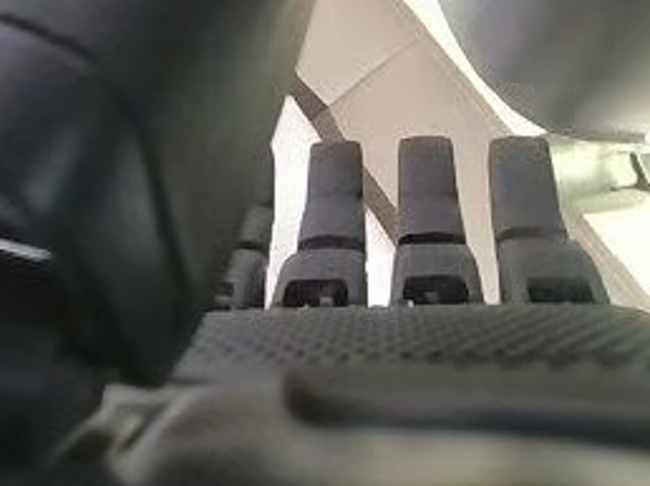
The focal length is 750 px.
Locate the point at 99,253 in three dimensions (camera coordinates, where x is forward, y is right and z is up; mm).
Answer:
(56, -16, -1)

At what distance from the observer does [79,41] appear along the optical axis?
5.3 cm

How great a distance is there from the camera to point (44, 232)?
0.052m

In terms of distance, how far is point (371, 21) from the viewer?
0.489 m

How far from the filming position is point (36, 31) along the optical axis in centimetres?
5.2

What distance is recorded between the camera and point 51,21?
0.052 metres

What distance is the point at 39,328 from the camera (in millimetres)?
59

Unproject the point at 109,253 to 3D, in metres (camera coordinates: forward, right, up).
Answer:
(0.057, -0.016, -0.001)

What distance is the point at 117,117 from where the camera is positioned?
0.178 feet

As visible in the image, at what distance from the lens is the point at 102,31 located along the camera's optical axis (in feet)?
0.175

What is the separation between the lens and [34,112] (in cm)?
5.1
